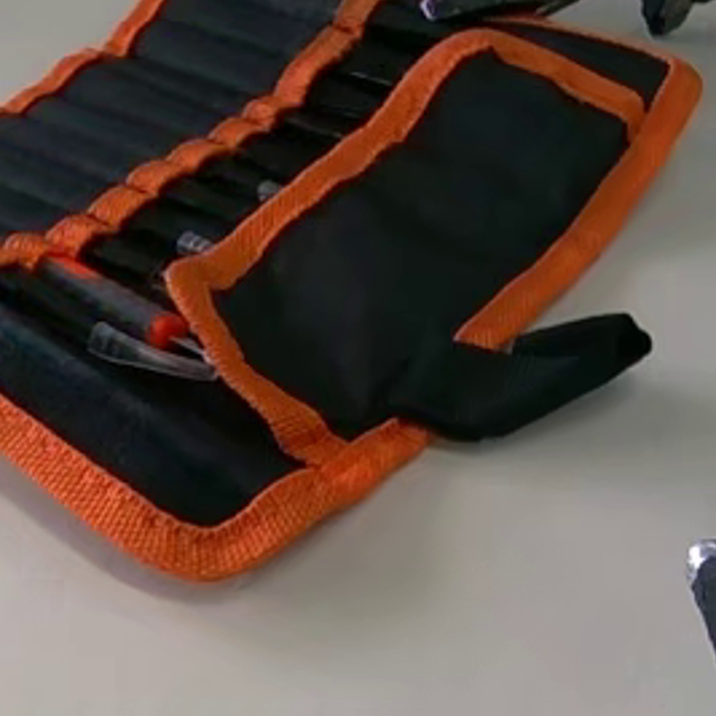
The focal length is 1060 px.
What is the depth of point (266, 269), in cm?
22.5
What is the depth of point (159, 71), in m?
0.29
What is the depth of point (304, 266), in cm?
22.6
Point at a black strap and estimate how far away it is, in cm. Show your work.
Location: (465, 392)
Opposite edges: (392, 404), (638, 361)
Span in the image = √((638 - 392)² + (404 - 361)²) = 250 px
Real span ≈ 5.1 cm
Depth = focal length × real span / span in the image = 1060 × 5.1 / 250 = 21.6 cm
